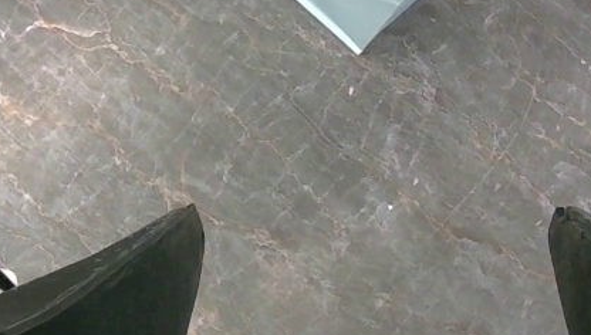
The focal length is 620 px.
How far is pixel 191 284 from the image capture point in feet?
0.48

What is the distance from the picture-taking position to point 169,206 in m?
0.39

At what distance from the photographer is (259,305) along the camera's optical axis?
0.39 meters

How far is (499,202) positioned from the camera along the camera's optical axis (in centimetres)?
40.4

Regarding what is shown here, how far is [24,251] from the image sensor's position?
37.7 cm

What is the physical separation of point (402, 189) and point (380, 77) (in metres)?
0.07

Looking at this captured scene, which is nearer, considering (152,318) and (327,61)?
(152,318)

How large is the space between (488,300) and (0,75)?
1.085 feet

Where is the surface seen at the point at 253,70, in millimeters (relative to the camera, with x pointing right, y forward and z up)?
(-25, 391, 61)

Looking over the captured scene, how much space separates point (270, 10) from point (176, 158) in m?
0.11

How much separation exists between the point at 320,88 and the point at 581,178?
0.19m

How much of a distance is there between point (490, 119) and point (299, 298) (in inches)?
6.83

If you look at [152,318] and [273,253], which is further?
[273,253]

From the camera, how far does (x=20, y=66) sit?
0.38 metres

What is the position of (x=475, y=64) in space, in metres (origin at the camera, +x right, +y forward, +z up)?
(0.123, 0.404, 0.070)

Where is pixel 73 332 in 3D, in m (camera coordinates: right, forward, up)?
(-0.031, 0.092, -0.023)

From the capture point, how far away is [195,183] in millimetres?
387

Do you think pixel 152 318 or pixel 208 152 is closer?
pixel 152 318

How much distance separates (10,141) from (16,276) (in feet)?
0.25

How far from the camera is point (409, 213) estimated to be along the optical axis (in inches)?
15.67

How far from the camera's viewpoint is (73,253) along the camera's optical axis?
380 millimetres
